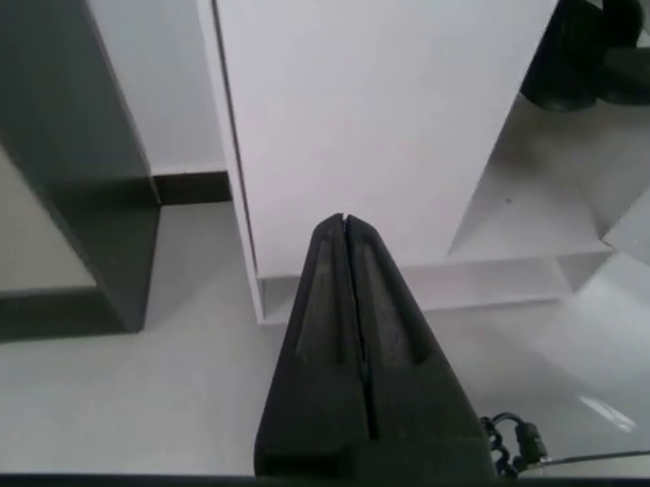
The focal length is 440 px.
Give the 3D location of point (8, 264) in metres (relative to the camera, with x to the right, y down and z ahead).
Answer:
(-0.379, 0.025, 0.512)

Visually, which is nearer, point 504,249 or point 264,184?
point 264,184

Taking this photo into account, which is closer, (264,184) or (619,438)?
(264,184)

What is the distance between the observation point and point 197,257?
2.566ft

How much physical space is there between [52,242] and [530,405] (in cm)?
67.4

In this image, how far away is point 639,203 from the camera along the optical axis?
571 millimetres

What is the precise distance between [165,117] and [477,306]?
60.4 cm

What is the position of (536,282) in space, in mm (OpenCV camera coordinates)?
(349, 64, 736)

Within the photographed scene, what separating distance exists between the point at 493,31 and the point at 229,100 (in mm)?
224

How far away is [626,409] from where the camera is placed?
0.65m

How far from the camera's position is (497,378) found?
670 millimetres

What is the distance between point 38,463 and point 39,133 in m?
0.44

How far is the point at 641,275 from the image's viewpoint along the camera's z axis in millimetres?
793

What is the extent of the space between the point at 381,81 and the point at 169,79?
41.8 centimetres

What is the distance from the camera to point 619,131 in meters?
0.60

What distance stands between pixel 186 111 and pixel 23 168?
343mm

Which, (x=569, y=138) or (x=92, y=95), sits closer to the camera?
(x=92, y=95)

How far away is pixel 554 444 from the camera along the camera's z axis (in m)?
0.61

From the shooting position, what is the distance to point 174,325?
701mm

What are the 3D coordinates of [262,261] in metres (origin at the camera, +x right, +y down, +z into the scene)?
(-0.081, 0.024, 0.565)

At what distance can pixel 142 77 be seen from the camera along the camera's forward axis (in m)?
0.66

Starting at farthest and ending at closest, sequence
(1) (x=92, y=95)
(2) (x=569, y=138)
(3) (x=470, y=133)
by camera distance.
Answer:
(2) (x=569, y=138), (1) (x=92, y=95), (3) (x=470, y=133)

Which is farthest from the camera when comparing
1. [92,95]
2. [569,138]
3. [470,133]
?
[569,138]
